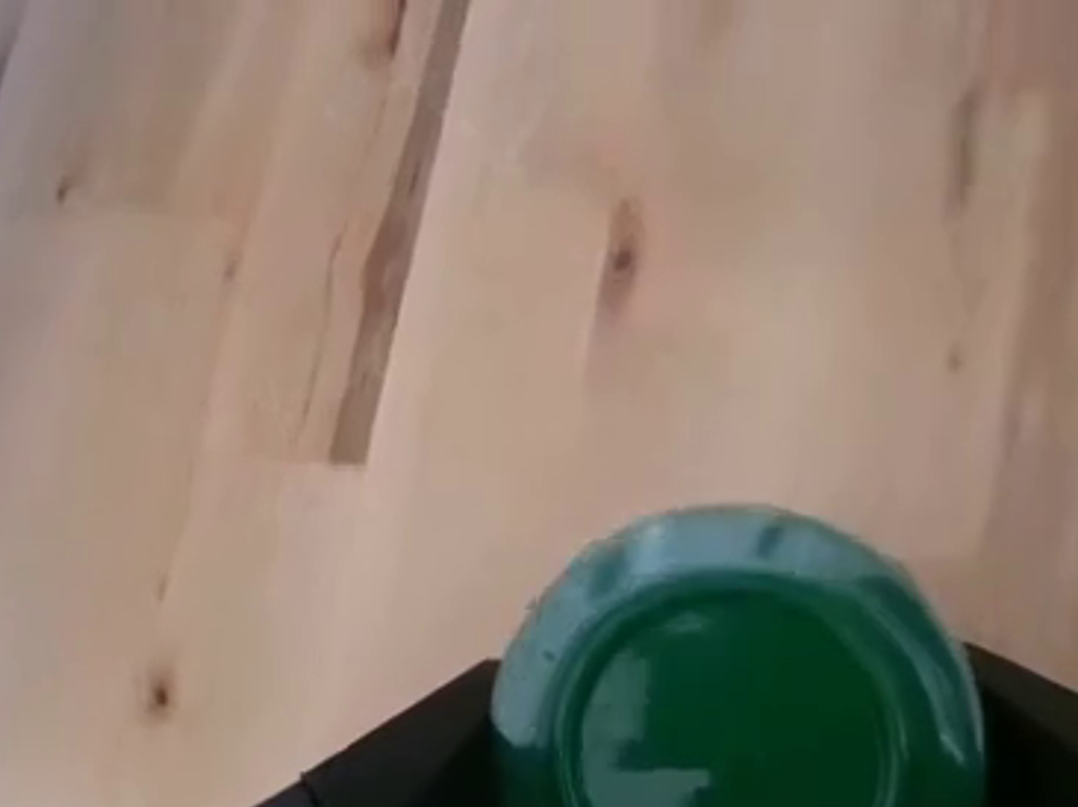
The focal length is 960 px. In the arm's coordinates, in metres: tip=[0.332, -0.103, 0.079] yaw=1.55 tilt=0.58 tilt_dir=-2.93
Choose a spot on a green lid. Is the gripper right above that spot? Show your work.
Green lid: pixel (737, 723)
Where the gripper would land: (726, 702)
Offset right in the picture ≈ 0.003 m
Offset up in the picture ≈ -0.003 m
Picture right, in the arm's axes = (cos(yaw), sin(yaw)) = (cos(1.55), sin(1.55)) = (0.021, 1.000)
Picture up, in the arm's axes = (-sin(yaw), cos(yaw)) = (-1.000, 0.021)
Move = offset right × picture right + offset up × picture up = 0.003 × (0.021, 1.000) + (-0.003) × (-1.000, 0.021) = (0.003, 0.003) m
New position = tip + move = (0.332, -0.103) + (0.003, 0.003) = (0.335, -0.100) m
Distance to move = √(0.003² + 0.003²) = 0.004 m
Lined up (within 0.02 m)? 0.004 < 0.02, so yes
